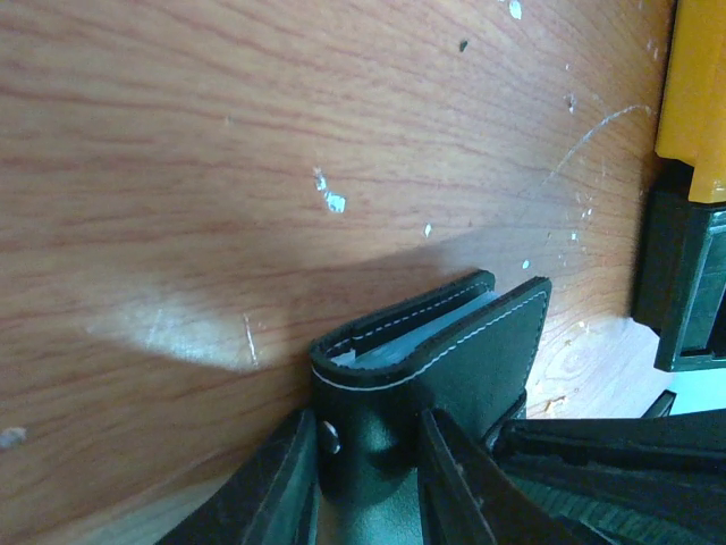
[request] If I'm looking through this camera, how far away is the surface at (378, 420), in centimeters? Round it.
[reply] 8
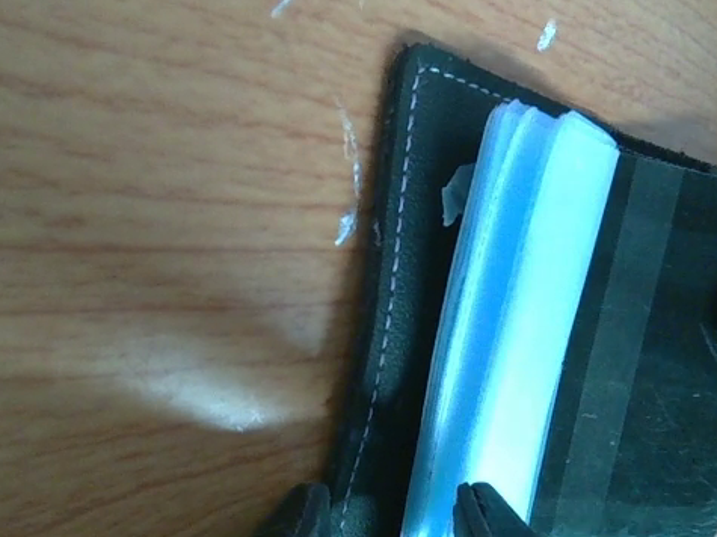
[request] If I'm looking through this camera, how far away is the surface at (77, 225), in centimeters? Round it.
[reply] 7
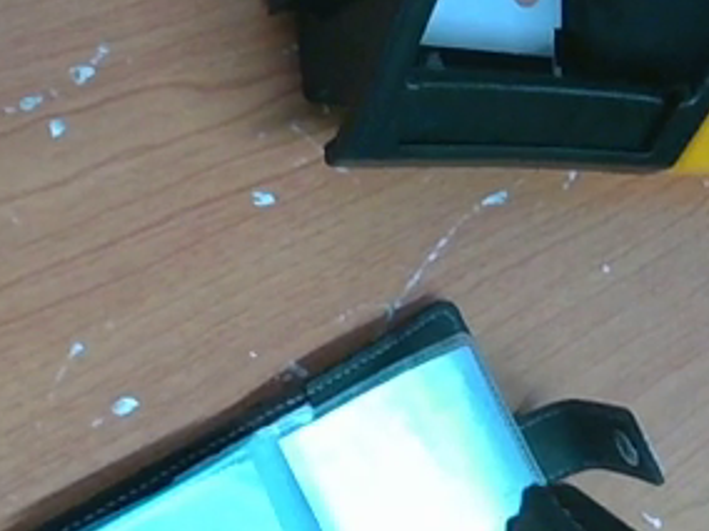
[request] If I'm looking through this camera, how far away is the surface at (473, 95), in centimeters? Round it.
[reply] 25
